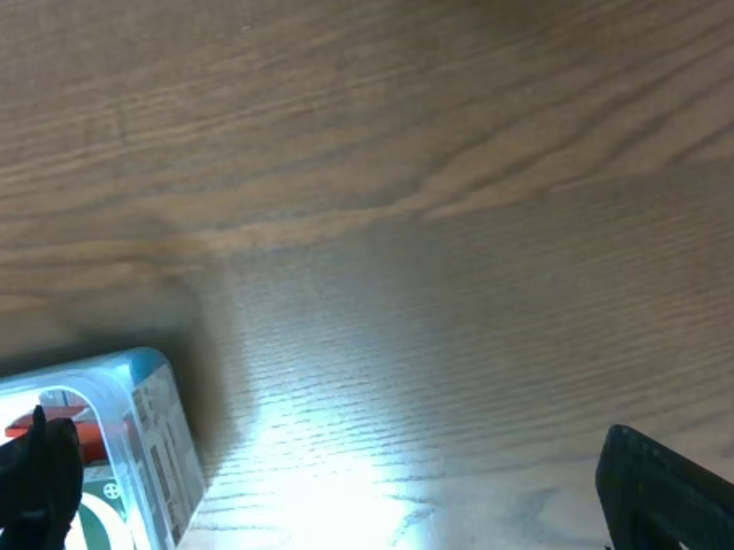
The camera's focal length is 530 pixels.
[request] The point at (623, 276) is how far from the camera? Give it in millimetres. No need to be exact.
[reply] 316
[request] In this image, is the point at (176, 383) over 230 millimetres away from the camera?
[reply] Yes
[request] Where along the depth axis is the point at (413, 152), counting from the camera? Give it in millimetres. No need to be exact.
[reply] 310
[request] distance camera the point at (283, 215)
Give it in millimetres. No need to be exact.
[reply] 316
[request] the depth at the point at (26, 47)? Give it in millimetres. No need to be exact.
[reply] 307
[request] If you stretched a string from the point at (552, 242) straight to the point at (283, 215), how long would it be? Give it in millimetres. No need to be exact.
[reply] 161
